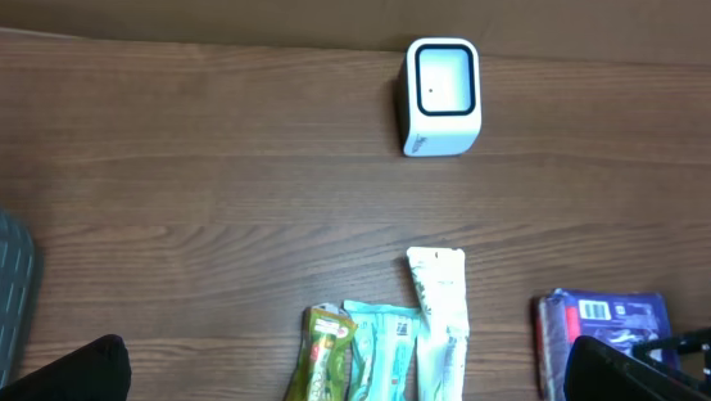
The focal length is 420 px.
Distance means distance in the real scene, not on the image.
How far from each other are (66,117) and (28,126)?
0.04 metres

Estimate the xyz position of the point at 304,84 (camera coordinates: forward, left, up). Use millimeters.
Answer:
(558, 68, 155)

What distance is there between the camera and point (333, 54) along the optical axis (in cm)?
58.1

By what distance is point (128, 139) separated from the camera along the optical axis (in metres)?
0.49

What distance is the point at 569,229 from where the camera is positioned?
1.787 ft

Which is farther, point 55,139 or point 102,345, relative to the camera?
point 55,139

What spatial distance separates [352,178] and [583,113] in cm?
35.8

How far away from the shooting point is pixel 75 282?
0.43 meters

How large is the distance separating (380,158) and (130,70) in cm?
34.1

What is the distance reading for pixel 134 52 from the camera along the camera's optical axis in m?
0.54

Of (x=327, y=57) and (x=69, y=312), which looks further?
(x=327, y=57)

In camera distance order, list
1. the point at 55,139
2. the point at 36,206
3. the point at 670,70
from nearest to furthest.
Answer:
the point at 36,206 → the point at 55,139 → the point at 670,70

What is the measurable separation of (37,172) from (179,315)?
0.777 feet

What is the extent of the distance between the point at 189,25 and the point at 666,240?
0.69 metres

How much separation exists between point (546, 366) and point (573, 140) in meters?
0.32

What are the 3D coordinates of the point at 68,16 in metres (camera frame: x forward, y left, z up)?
(0.520, 0.366, 0.235)

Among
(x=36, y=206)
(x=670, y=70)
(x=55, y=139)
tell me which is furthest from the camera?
(x=670, y=70)

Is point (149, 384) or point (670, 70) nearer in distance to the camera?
point (149, 384)

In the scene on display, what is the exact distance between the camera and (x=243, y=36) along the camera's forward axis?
55.9 centimetres

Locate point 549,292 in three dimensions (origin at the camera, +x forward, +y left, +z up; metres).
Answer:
(0.511, -0.236, -0.112)

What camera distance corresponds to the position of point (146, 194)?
476 mm

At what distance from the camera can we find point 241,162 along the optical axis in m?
0.51

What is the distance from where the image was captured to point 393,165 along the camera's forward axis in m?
0.54
